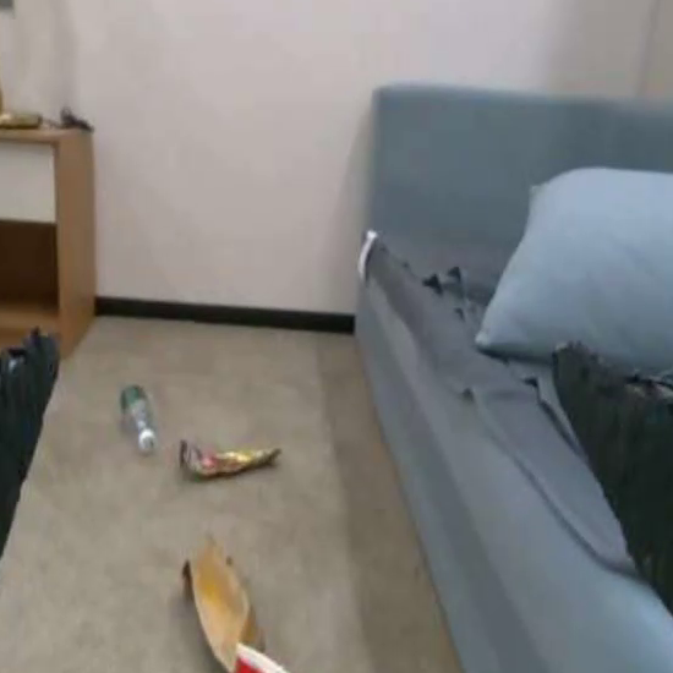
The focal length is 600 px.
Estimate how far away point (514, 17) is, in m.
1.682
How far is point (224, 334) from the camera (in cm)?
183.3
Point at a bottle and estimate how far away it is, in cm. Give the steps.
Location: (132, 401)
Opposite edges: (130, 385), (147, 453)
Span in the image = sqrt((147 - 130)^2 + (453 - 385)^2) = 70 px
Real span ≈ 14.1 cm
Distance from the camera = focal length * real span / span in the image = 600 * 14.1 / 70 = 120.9 cm
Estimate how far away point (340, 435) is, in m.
1.350
